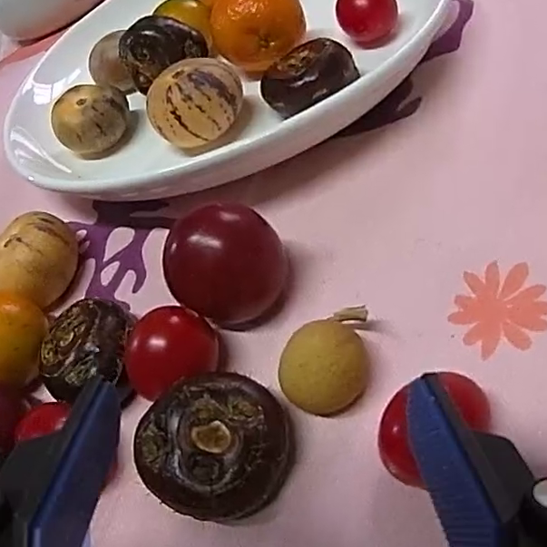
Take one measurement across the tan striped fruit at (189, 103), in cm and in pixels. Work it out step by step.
Real size ≈ 4.1 cm
Edge pixels: (147, 103), (242, 103)
Size in the image = 242 - 147 = 95 px
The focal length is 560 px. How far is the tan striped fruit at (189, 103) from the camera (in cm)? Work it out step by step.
Depth = focal length · real size / size in the image = 560 · 4.1 / 95 = 24.2 cm
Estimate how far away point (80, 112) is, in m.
0.26
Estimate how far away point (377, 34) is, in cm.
25.0
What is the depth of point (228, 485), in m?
0.14
